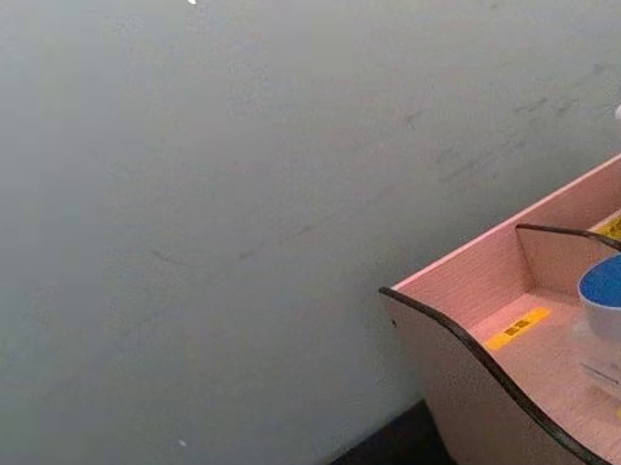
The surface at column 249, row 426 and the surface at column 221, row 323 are 9.4 cm apart.
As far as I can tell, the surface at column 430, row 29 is 37.8 cm from the camera.
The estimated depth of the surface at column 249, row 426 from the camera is 42.2 cm.
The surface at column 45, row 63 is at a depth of 32.5 cm.
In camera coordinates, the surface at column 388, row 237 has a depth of 41.1 cm.
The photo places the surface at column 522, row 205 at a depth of 43.3 cm.
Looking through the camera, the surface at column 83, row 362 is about 37.6 cm away.
